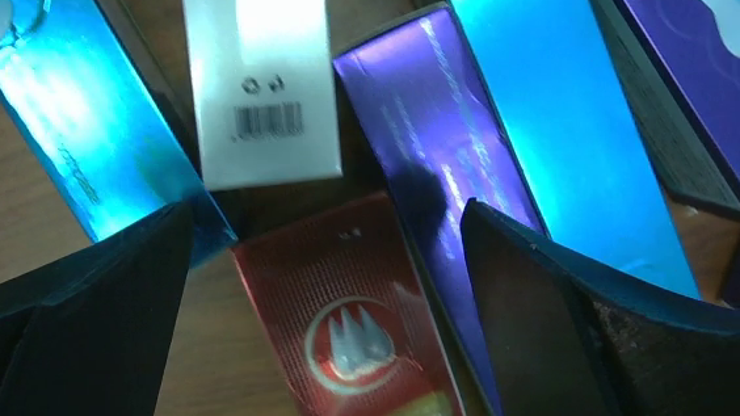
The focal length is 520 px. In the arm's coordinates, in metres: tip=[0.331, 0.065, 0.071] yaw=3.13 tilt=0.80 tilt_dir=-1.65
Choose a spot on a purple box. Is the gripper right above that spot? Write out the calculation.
Purple box: at (417, 93)
Spot straight below the gripper: (316, 185)
Error right in the picture ≈ 0.029 m
Error up in the picture ≈ 0.034 m
Picture right, in the arm's axes = (cos(yaw), sin(yaw)) = (cos(3.13), sin(3.13)) = (-1.000, 0.012)
Picture up, in the arm's axes = (-sin(yaw), cos(yaw)) = (-0.012, -1.000)
Move = error right × picture right + error up × picture up = 0.029 × (-1.000, 0.012) + 0.034 × (-0.012, -1.000) = (-0.029, -0.034) m
New position = tip + move = (0.331, 0.065) + (-0.029, -0.034) = (0.302, 0.031) m
Length of the move = √((-0.029)² + (-0.034)²) = 0.045 m
Lined up (within 0.02 m)? 0.045 ≥ 0.02, so no
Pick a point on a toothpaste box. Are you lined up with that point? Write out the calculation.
Toothpaste box: at (333, 286)
Spot straight below the gripper: (316, 185)
Error right in the picture ≈ 0.004 m
Error up in the picture ≈ -0.029 m
Picture right, in the arm's axes = (cos(yaw), sin(yaw)) = (cos(3.13), sin(3.13)) = (-1.000, 0.012)
Picture up, in the arm's axes = (-sin(yaw), cos(yaw)) = (-0.012, -1.000)
Move = error right × picture right + error up × picture up = 0.004 × (-1.000, 0.012) + (-0.029) × (-0.012, -1.000) = (-0.004, 0.029) m
New position = tip + move = (0.331, 0.065) + (-0.004, 0.029) = (0.327, 0.094) m
Length of the move = √((-0.004)² + 0.029²) = 0.029 m
Lined up (within 0.02 m)? 0.029 ≥ 0.02, so no
